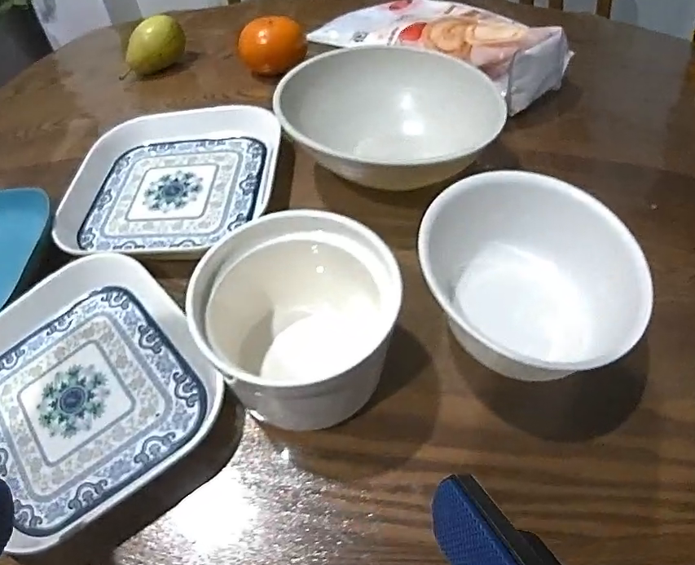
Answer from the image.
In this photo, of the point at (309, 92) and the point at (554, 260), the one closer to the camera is the point at (554, 260).
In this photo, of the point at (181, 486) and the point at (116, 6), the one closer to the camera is the point at (181, 486).
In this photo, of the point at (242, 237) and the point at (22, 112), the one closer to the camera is the point at (242, 237).
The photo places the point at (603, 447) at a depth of 8.3 inches.
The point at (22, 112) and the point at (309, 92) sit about 14.1 inches from each other.
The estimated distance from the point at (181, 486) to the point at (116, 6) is 57.5 inches.
